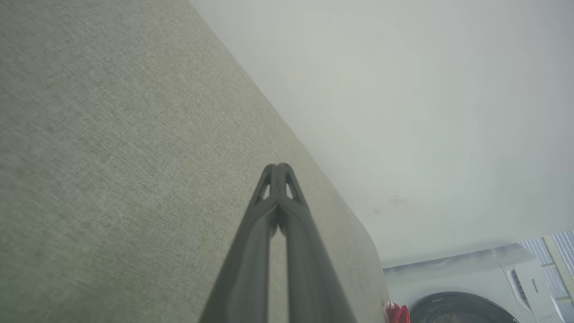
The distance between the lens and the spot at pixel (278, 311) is 22.6 cm.
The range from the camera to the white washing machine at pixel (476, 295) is 89.5 cm.
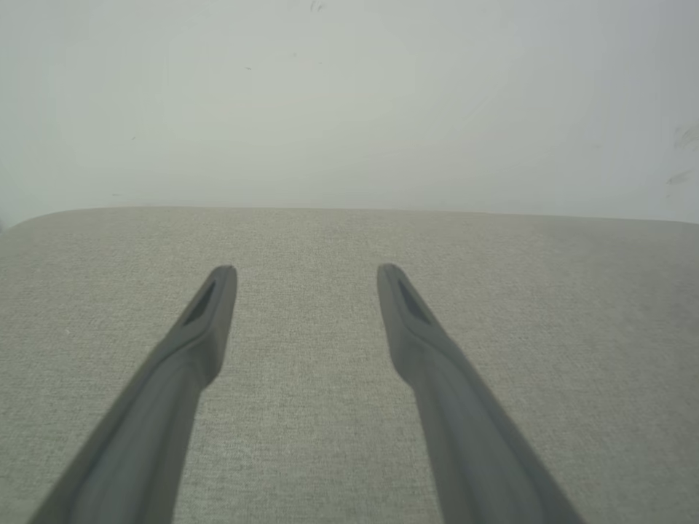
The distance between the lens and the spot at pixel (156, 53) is 53.1 cm.
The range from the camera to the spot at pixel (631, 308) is 34.2 cm.
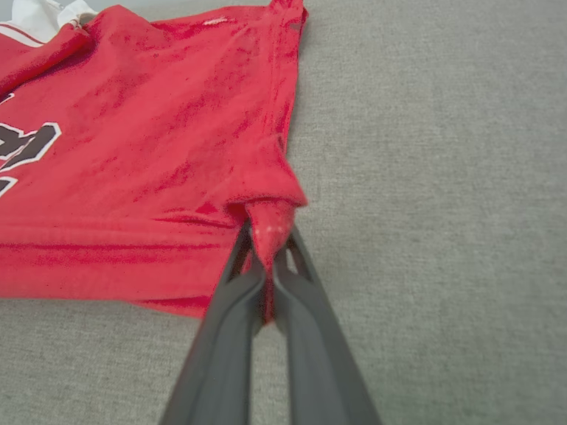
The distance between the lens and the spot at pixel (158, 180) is 19.3 cm.
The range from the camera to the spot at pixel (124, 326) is 16.3 cm.
